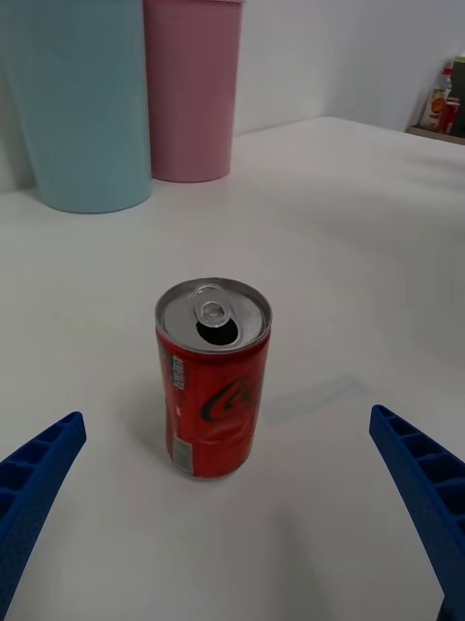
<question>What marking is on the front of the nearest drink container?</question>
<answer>A black cursive logo</answer>
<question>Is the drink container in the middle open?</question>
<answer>Yes, it's open</answer>
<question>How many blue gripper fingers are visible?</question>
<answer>Two</answer>
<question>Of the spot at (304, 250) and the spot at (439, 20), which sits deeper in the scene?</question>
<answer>The spot at (439, 20).</answer>
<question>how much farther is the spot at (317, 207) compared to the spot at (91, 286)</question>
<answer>Around 17.4 centimeters.</answer>
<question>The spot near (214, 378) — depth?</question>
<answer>Around 16.0 centimeters.</answer>
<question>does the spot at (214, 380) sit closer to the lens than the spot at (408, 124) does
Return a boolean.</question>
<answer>True</answer>
